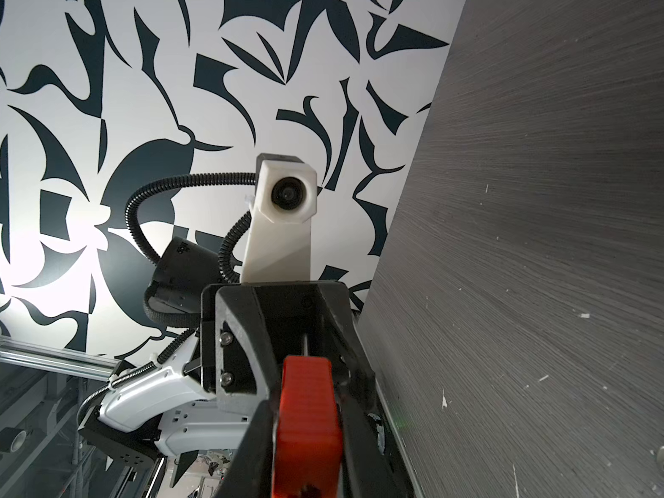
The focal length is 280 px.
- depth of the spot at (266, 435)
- 0.075 metres
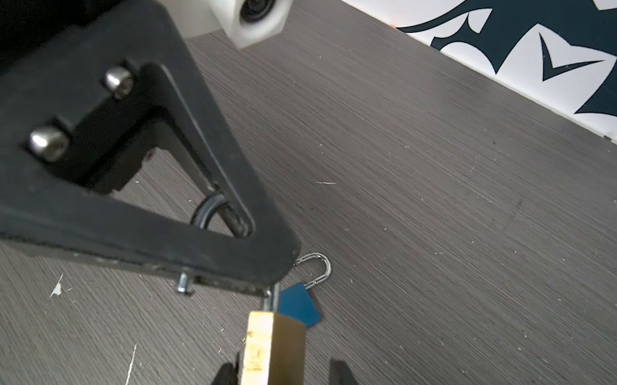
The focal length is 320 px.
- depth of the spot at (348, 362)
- 0.277 metres
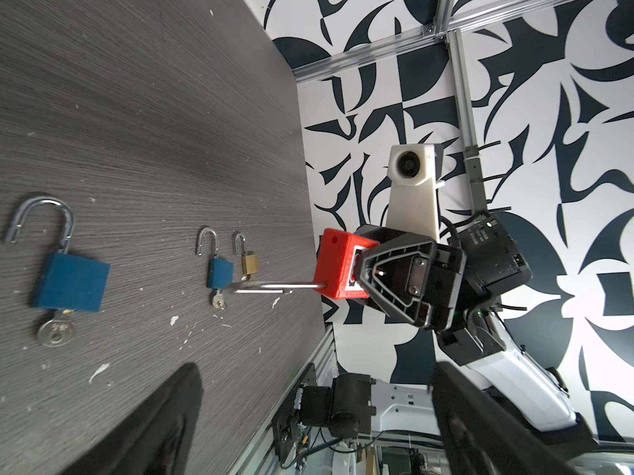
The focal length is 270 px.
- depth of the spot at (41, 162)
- 0.184 metres
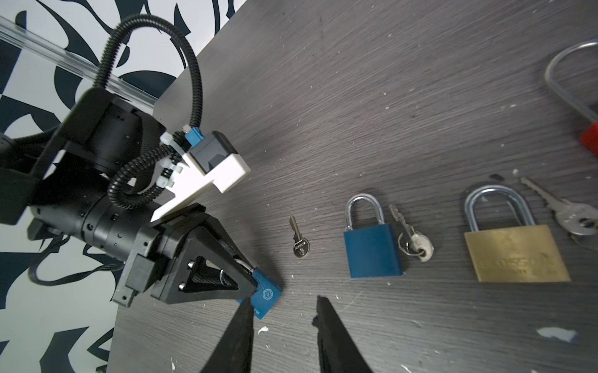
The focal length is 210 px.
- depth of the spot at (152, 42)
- 0.550 metres
